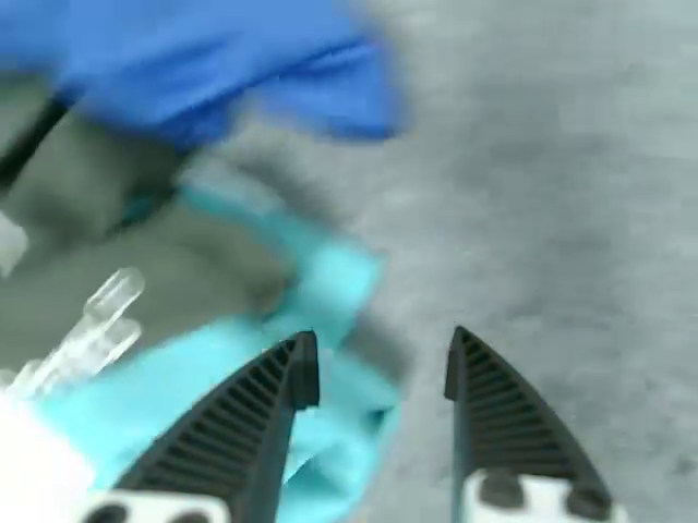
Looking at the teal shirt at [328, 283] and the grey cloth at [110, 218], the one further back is the teal shirt.
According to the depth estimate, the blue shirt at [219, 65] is 20.4 cm from the camera.
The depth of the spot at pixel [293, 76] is 22.0 cm.
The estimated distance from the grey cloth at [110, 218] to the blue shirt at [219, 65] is 7.6 cm.
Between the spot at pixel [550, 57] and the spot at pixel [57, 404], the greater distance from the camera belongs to the spot at pixel [550, 57].
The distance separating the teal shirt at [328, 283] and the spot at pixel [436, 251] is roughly 5.9 cm.
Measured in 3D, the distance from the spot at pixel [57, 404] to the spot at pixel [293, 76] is 16.1 cm.
